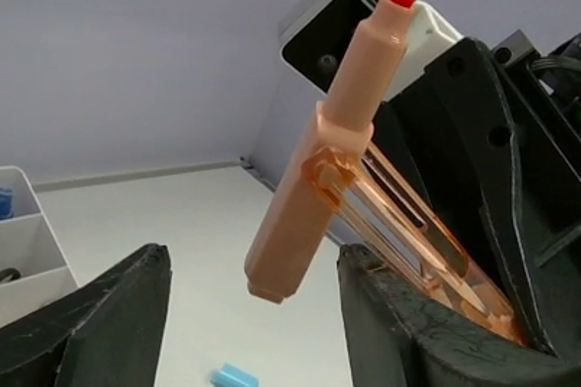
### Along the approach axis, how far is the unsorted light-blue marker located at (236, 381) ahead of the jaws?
12.1 centimeters

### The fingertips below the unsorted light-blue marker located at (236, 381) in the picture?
no

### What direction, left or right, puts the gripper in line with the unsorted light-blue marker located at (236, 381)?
left

